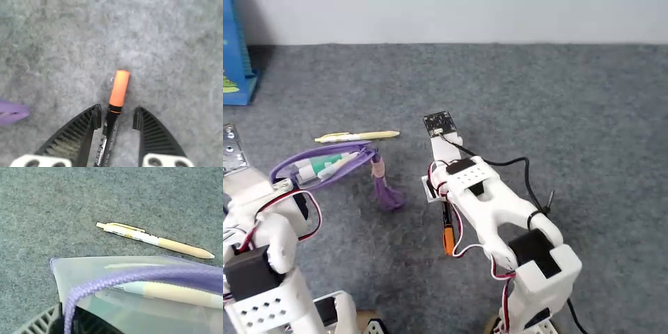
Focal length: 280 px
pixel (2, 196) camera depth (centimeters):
34.1
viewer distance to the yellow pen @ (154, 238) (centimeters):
33.8
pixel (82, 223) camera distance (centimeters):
34.1
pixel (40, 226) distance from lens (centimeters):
33.0
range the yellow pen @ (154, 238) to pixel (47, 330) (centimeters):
24.6
